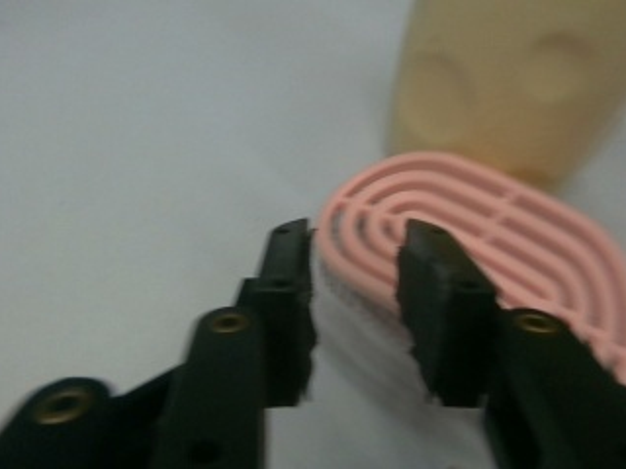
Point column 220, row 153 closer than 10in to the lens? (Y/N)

Y

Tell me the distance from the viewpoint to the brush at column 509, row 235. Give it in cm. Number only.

15

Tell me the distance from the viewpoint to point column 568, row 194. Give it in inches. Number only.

8

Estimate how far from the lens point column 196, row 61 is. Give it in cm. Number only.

26

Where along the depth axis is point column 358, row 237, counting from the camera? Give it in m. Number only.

0.15

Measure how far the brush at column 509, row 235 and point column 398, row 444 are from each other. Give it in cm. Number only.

8

